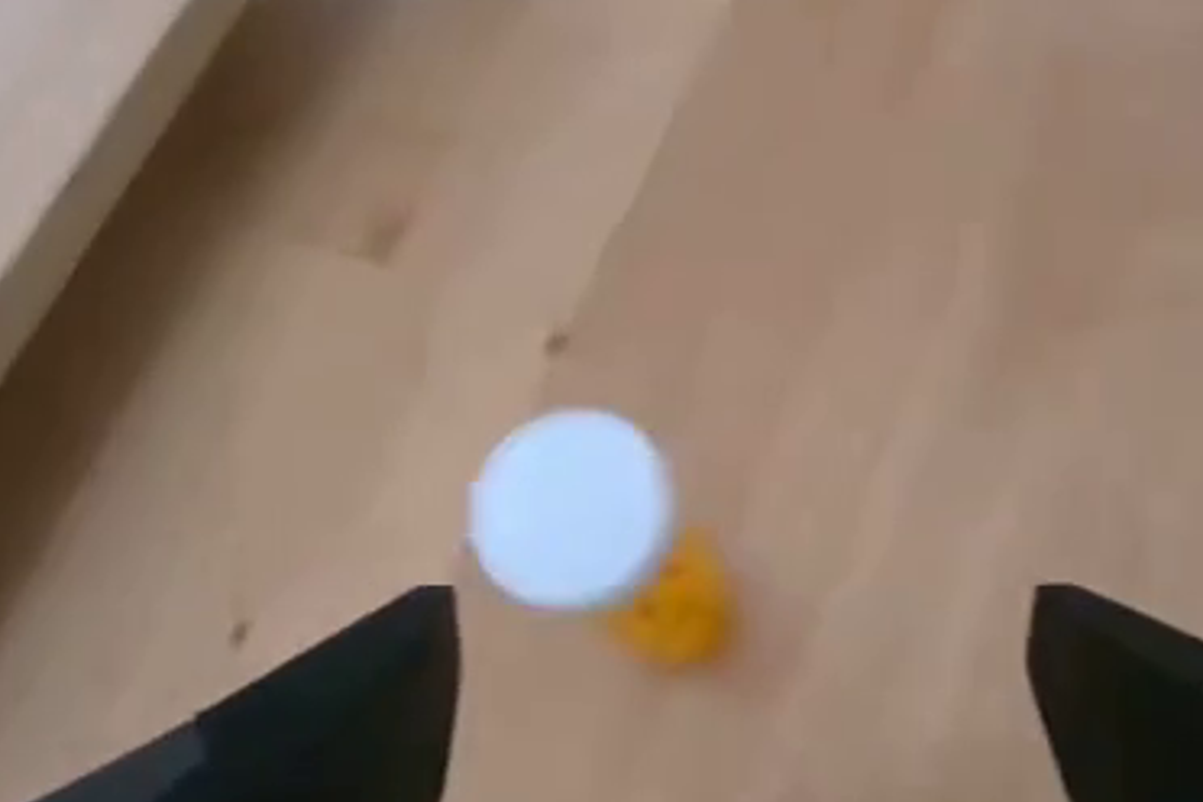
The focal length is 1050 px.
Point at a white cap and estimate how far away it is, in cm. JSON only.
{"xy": [574, 502], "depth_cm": 13.1}
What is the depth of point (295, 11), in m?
0.263
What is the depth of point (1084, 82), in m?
0.202
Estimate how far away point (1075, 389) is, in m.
0.183
